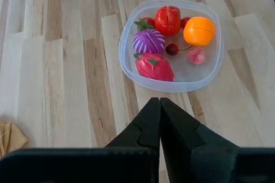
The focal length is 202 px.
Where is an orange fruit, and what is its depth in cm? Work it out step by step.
Position in the image: (198, 31)
Endpoints: (184, 28), (214, 33)
Apparent size = √((214 − 184)² + (33 − 28)²) = 30 px
Actual size ≈ 5.2 cm
Distance = focal length × actual size / apparent size = 202 × 5.2 / 30 = 35.0 cm
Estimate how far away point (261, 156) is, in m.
0.04
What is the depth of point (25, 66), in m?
0.41
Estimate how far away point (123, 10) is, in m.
0.44
